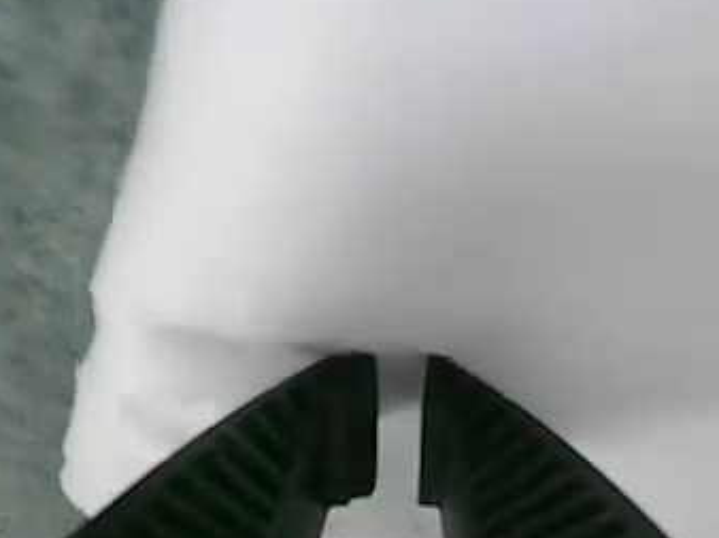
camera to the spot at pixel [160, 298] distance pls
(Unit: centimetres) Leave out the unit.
13.8
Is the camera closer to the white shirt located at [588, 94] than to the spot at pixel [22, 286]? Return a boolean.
true
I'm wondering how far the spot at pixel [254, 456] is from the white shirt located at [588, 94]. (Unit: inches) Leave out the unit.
2.2
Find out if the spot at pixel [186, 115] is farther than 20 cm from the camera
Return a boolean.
false
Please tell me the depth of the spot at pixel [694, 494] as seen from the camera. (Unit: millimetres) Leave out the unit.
139
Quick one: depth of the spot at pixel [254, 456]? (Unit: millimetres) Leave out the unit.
108
